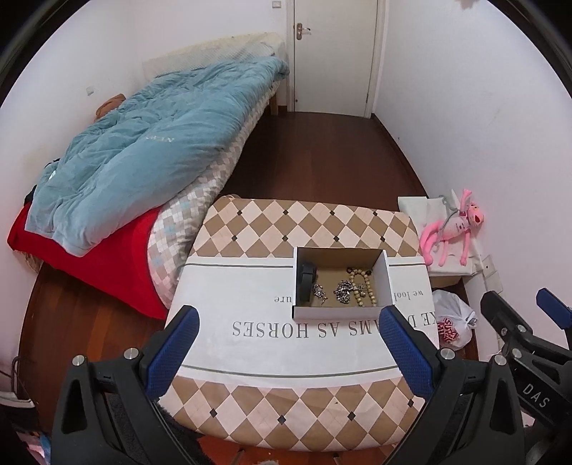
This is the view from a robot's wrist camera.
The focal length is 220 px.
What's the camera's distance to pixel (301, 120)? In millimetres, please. 1964 mm
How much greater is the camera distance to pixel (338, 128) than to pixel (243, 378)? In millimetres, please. 1539 mm
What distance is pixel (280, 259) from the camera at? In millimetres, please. 481 mm
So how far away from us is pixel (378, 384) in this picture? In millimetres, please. 316 mm
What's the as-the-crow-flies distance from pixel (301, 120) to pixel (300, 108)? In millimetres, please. 275 mm
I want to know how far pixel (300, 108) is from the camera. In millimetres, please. 2086 mm
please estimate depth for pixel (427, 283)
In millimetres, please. 435 mm
